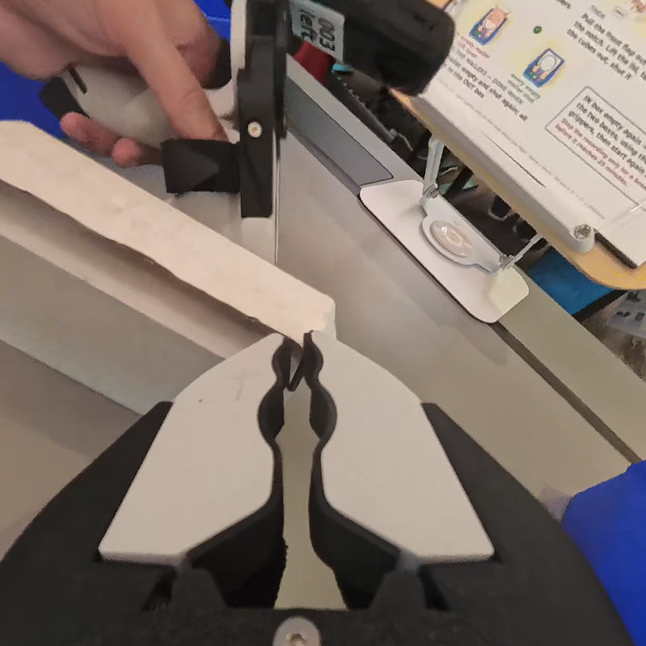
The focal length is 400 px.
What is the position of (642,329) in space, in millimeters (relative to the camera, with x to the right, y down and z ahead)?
(1470, 50, 1941)

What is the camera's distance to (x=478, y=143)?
375 millimetres

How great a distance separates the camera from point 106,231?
0.462 ft

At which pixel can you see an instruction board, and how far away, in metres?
[597, 72], 0.366 metres

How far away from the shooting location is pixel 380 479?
73mm

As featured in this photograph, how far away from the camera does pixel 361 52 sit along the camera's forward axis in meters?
0.23

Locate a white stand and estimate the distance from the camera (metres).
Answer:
(443,246), 0.511 metres

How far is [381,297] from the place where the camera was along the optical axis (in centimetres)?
40.3

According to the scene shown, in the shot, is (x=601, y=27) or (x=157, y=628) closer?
(x=157, y=628)

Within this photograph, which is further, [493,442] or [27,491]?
[493,442]

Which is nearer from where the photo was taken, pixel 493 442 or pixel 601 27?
pixel 493 442

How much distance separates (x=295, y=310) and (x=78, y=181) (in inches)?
3.70

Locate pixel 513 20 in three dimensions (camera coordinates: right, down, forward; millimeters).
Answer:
(163, -256, 388)

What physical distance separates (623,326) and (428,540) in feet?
7.91

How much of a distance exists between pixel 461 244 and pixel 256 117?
15.68 inches

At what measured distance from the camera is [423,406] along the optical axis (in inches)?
3.68

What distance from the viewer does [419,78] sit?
0.23 meters

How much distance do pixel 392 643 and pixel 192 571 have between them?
0.097 feet

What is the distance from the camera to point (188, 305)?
150 mm
